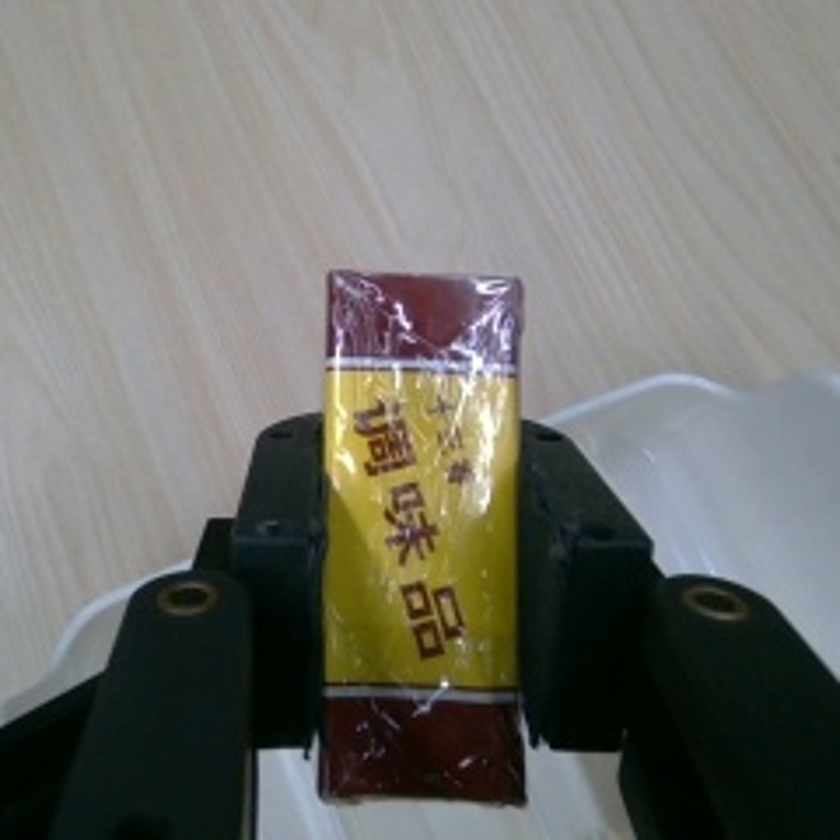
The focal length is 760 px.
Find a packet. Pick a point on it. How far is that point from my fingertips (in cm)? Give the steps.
Where the fingertips would meet: pixel (391, 464), depth ≈ 11.2 cm
Packet: pixel (421, 740), depth ≈ 8.4 cm
Forward = object depth - fingertip depth = 8.4 - 11.2 = -2.8 cm
Right of the fingertips ≈ 0.1 cm
Down from the fingertips ≈ 2.9 cm
Straight-line distance = √(forward² + right² + down²) = √((-2.8)² + 0.1² + 2.9²) = 4.0 cm
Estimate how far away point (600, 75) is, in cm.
33.3
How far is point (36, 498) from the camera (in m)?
0.277
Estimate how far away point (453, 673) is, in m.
0.085
